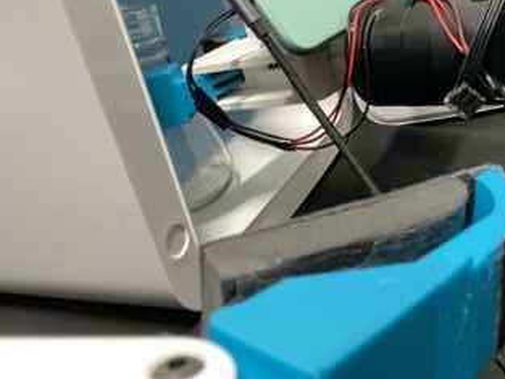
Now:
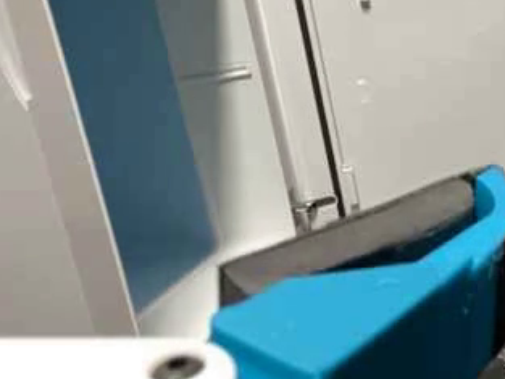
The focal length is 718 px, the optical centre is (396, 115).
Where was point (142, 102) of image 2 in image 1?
out of view
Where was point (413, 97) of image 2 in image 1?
out of view
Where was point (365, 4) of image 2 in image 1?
out of view
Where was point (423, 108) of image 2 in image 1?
out of view
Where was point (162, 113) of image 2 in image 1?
out of view
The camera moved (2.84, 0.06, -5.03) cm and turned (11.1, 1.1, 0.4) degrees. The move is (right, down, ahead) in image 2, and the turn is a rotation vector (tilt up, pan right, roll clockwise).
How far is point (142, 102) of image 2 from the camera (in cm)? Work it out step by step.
In image 1: out of view, so can't triangulate
Estimated depth ≈ 58.5 cm
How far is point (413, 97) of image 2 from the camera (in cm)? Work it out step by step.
In image 1: out of view, so can't triangulate
Estimated depth ≈ 62.9 cm
